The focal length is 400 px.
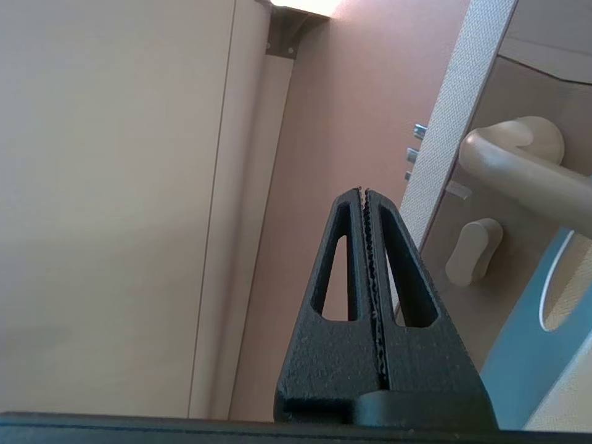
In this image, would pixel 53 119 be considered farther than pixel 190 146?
No

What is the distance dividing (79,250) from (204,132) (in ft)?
0.639

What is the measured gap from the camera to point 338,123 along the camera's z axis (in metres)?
0.458

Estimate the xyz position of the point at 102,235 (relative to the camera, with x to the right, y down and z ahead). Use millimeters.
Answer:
(-222, 15, 473)

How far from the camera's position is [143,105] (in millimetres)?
431

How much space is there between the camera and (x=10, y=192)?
406 millimetres

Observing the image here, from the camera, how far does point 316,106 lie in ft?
1.614

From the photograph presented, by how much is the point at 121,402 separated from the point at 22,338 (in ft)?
0.613

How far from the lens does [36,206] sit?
1.393ft

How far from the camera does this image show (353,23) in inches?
16.34

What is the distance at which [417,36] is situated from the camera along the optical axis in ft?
1.134

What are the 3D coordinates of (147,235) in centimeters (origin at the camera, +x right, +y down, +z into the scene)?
(-18.2, 1.7, 50.2)

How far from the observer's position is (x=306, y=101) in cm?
51.1

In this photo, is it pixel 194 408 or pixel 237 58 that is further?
pixel 194 408

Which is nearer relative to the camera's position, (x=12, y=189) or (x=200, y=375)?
(x=12, y=189)

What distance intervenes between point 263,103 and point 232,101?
0.222ft

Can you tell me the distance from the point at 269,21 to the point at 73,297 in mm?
401

